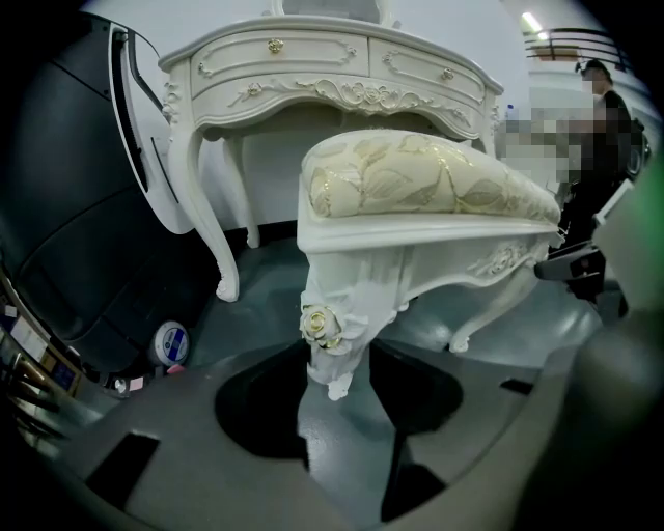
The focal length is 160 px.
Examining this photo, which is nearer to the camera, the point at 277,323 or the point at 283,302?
the point at 277,323

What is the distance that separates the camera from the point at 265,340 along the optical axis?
15.88 inches

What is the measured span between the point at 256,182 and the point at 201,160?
11.02 inches

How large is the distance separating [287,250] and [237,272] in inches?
11.77

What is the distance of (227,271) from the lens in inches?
18.41

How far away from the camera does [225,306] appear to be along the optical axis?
1.600 ft

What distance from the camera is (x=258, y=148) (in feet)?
1.85

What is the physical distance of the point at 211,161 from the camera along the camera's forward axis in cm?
51.7

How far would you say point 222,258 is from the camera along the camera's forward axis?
43.8 centimetres

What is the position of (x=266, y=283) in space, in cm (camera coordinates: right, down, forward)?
(-26.5, 7.5, 57.8)

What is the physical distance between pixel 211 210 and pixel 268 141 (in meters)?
0.43

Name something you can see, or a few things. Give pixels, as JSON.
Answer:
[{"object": "tape roll", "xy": [170, 341]}, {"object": "person", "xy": [613, 156]}, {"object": "white dressing table", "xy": [311, 62]}]

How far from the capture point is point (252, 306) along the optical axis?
1.619 ft

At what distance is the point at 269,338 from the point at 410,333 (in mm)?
414

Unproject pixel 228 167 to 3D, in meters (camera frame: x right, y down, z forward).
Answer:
(-0.444, -0.410, 0.525)

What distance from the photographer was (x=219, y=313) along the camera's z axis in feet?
1.52

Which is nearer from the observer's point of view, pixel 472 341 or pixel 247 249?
pixel 472 341

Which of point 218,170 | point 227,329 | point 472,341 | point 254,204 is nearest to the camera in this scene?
point 472,341
